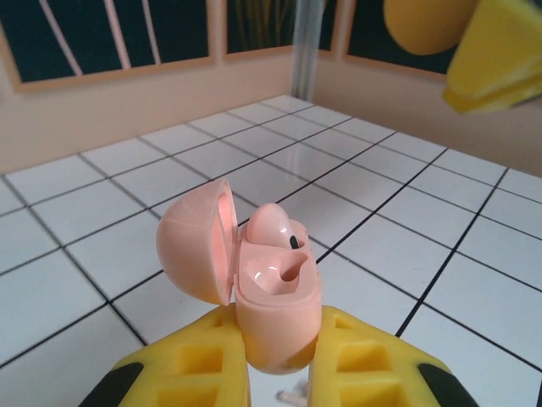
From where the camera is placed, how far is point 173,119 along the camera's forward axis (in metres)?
0.616

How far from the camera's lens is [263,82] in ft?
2.484

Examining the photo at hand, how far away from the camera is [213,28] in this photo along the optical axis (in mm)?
603

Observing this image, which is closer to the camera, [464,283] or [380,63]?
[464,283]

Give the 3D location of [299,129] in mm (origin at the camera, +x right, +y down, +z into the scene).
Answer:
(58, -146, 646)

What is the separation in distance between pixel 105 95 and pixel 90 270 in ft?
1.011

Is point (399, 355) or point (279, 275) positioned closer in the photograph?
point (399, 355)

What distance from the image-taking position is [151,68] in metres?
0.545

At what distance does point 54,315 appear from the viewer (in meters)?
0.278

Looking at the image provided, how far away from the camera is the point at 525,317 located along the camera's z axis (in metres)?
0.302

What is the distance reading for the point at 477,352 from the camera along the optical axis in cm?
27.1

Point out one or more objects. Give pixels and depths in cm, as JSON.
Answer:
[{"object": "open case", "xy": [273, 305], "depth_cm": 6.9}]

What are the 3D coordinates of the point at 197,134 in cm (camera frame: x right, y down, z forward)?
(-12.8, -12.7, 59.9)

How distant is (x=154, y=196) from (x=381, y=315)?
30.2cm

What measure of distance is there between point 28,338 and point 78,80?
36.3 cm

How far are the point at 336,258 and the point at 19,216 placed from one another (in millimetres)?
362

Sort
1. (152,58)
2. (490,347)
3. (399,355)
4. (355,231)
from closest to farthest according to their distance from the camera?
1. (399,355)
2. (490,347)
3. (355,231)
4. (152,58)

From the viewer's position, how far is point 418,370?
2.36 inches
